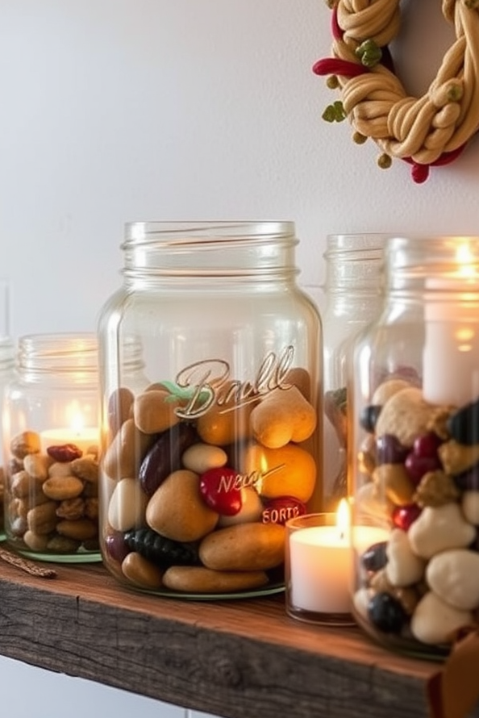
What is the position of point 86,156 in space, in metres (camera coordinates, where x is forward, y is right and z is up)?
(1.16, -0.13, 0.17)

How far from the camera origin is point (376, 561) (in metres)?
0.75

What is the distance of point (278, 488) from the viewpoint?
2.88 feet

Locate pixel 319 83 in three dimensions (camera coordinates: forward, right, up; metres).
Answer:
(1.00, 0.06, 0.20)

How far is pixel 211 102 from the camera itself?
1068 millimetres

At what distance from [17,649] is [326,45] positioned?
472mm

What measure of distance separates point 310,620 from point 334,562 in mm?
38

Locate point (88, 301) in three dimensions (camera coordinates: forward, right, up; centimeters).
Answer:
(117, -13, 5)

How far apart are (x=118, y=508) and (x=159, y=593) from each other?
60mm

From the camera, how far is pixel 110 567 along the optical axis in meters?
0.90

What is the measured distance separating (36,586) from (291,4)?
17.9 inches

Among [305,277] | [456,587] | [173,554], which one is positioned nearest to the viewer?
[456,587]

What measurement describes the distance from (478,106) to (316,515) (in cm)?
28

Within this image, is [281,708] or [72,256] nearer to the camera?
[281,708]

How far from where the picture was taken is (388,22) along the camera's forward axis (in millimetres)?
916

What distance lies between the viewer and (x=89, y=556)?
3.23ft

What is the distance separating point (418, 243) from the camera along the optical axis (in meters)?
0.74

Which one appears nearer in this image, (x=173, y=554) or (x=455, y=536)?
(x=455, y=536)

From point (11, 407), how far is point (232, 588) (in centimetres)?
27

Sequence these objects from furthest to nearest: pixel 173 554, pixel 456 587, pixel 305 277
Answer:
pixel 305 277 → pixel 173 554 → pixel 456 587

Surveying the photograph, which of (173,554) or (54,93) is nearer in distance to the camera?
(173,554)

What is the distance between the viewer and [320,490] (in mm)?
905

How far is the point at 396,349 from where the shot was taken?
0.76m
